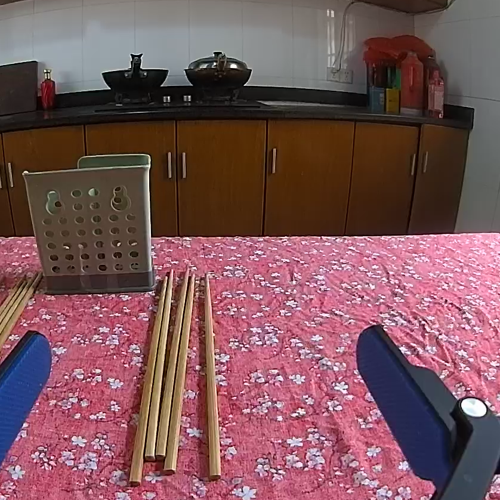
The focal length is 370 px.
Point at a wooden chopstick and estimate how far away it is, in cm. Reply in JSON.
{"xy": [170, 466], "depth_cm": 19.5}
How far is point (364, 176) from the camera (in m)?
1.621
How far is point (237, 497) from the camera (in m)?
0.178
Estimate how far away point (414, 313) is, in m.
0.355
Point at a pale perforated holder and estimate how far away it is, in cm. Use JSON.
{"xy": [90, 211], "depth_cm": 37.0}
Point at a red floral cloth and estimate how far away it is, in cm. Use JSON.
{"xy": [316, 496], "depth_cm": 17.4}
